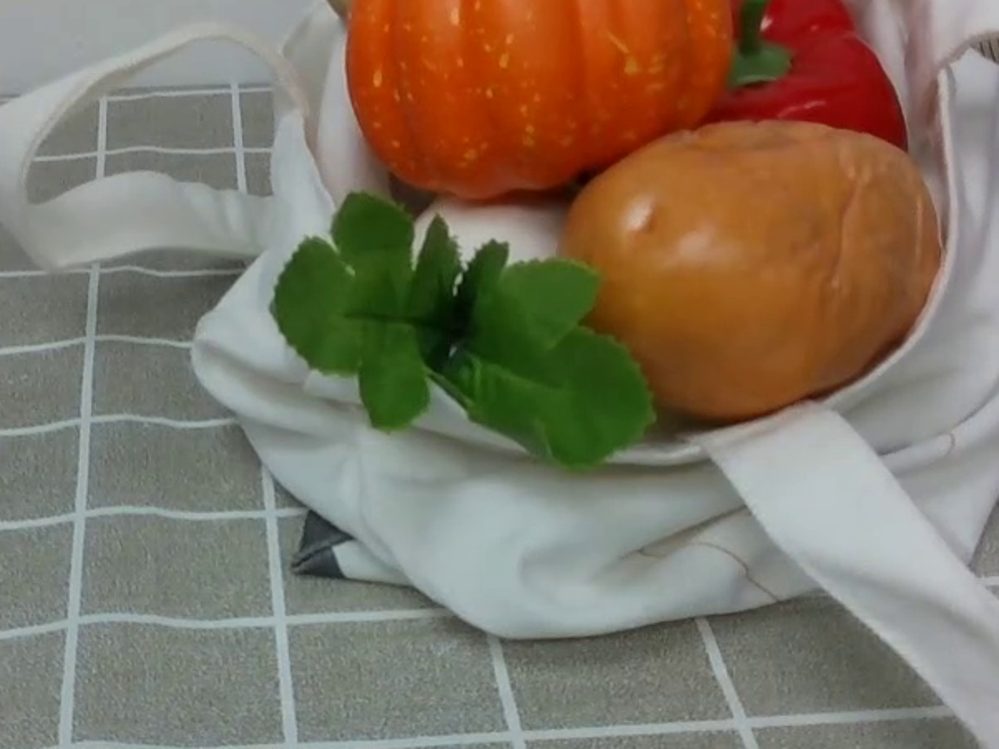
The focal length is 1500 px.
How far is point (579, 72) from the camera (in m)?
0.304
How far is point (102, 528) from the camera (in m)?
0.366
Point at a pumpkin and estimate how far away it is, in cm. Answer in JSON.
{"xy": [538, 65], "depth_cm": 30.3}
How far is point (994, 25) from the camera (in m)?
0.322
